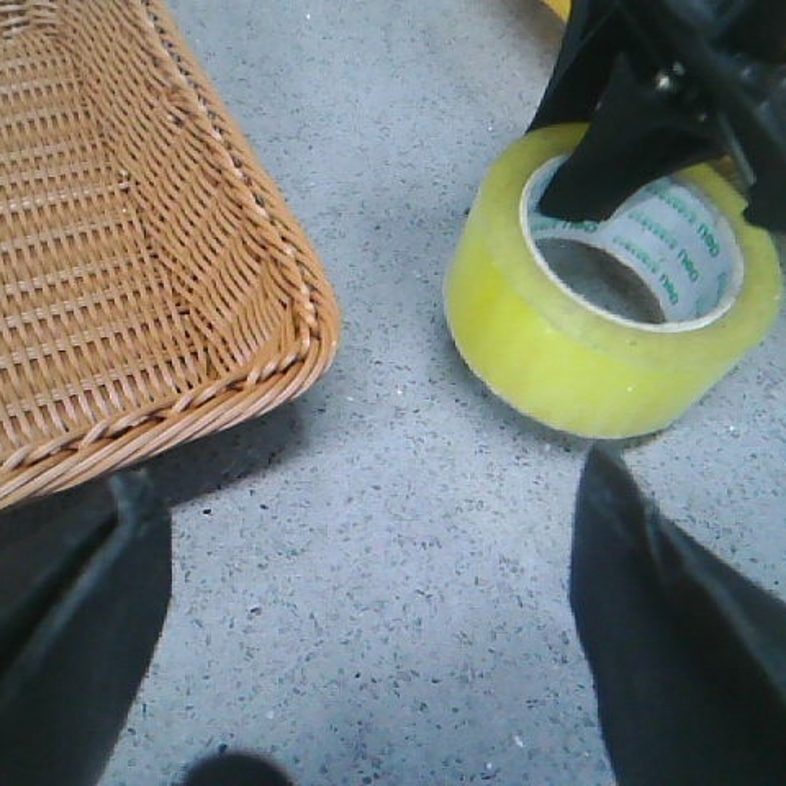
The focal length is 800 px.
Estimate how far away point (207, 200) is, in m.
0.313
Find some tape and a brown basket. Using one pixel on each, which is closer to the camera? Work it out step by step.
Tape: pixel (583, 369), depth ≈ 26.3 cm
Brown basket: pixel (97, 287), depth ≈ 32.8 cm
Compare the depths: 26.3 < 32.8
Closer to the camera: tape
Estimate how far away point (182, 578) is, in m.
0.271
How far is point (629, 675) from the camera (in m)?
0.094
